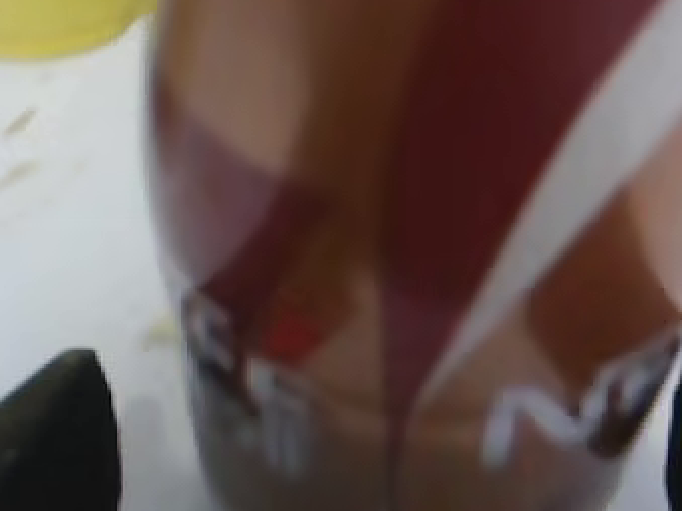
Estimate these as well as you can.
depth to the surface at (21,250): 17 cm
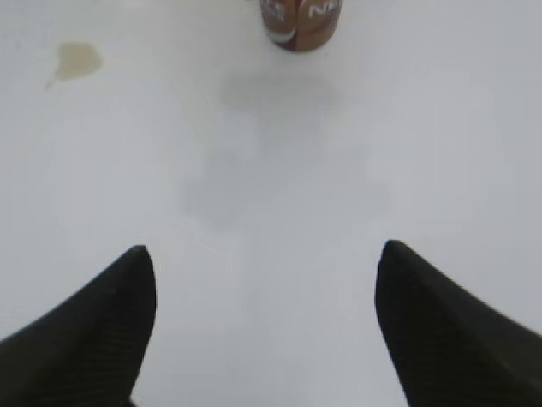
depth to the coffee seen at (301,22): 26 cm
